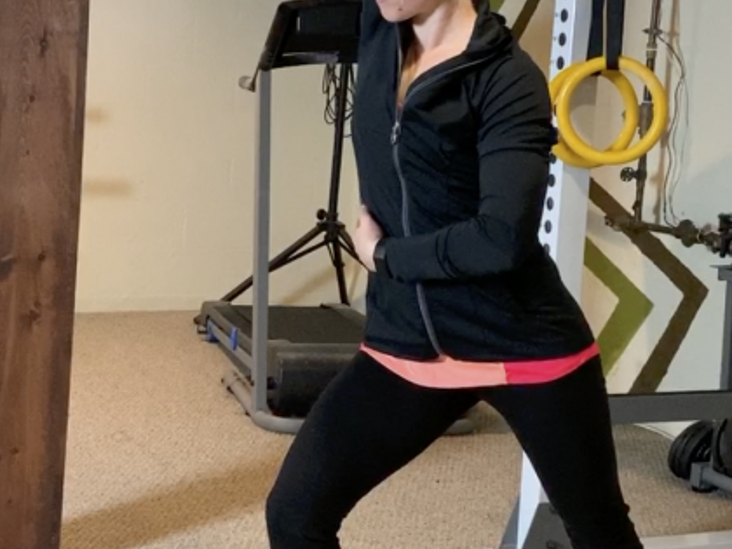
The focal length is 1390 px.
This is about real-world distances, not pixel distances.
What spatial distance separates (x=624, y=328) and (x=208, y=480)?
1591 mm

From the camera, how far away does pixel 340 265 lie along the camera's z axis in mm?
5400

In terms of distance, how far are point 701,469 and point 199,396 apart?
162cm

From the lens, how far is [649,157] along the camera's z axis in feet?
14.4

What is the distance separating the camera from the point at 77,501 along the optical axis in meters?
3.40

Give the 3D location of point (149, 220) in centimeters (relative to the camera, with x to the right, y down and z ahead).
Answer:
(-93, -23, 594)

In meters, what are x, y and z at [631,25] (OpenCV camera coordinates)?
(0.85, -0.80, 4.45)

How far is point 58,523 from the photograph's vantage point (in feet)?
9.54

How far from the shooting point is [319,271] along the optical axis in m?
6.21

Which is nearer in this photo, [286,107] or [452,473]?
[452,473]

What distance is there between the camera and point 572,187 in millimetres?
2834

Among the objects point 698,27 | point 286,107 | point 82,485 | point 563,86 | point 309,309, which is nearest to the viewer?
point 563,86

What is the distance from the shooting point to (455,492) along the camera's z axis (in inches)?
145

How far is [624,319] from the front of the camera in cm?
455

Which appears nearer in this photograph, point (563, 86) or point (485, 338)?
point (485, 338)

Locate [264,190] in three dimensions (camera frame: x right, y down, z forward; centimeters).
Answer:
(-30, -25, 411)

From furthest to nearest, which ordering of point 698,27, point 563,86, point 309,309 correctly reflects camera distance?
point 309,309 → point 698,27 → point 563,86

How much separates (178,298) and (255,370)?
1898mm

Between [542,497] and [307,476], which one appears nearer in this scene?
[307,476]

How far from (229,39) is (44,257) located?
10.9 ft

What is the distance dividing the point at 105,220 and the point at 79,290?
0.31 m

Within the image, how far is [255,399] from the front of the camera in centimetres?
422

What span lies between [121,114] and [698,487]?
3.05 m
